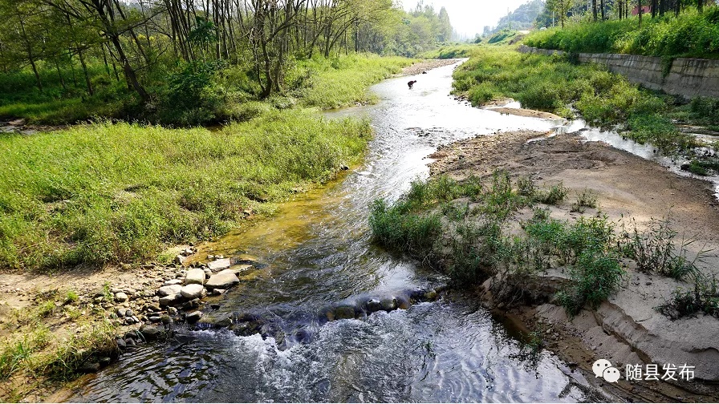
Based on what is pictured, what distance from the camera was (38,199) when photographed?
9.05 metres

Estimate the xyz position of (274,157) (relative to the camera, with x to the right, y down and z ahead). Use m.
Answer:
(-3.04, -1.58, 13.06)

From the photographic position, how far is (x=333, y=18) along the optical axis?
4256 centimetres

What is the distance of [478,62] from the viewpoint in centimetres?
3978

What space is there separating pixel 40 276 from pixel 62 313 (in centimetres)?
150

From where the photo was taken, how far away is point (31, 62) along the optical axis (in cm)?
2303

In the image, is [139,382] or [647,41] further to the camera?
[647,41]

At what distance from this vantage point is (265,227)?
961 cm

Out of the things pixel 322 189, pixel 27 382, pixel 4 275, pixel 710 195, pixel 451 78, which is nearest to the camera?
pixel 27 382

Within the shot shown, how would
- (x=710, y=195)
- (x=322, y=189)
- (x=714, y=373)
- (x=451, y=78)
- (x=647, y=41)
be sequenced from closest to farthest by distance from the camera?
(x=714, y=373) → (x=710, y=195) → (x=322, y=189) → (x=647, y=41) → (x=451, y=78)

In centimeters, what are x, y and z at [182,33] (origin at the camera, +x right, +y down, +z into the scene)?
(-1417, -1353, 2942)

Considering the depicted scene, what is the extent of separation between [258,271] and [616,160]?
11151mm

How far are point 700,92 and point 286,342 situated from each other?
1992 cm

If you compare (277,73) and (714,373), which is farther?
(277,73)

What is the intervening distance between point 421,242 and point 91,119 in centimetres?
2220

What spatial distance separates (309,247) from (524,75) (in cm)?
2548

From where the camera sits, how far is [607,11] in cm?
5884

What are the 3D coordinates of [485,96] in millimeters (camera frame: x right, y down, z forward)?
(8321, -6947, 24188)

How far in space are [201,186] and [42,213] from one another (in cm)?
341

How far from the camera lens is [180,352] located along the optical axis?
5.69 metres

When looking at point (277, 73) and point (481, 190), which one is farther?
point (277, 73)

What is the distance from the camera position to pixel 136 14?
72.6 feet

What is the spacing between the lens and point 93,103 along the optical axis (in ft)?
77.7
